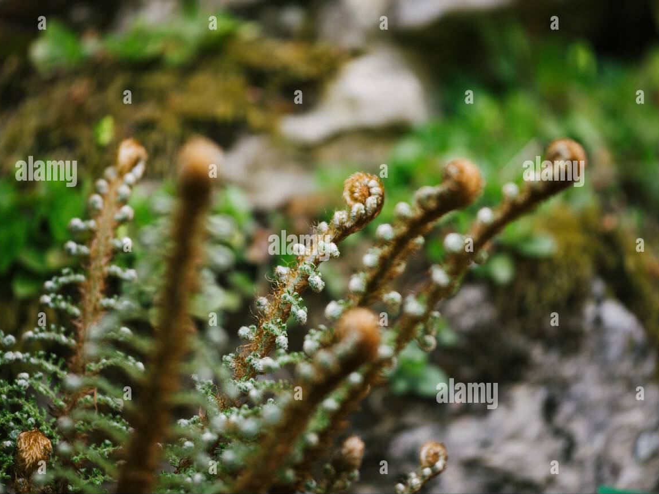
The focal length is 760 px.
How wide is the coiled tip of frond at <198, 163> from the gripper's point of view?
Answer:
Close to 1.8 cm.
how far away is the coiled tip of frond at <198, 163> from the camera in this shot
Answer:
About 33.6 cm from the camera.
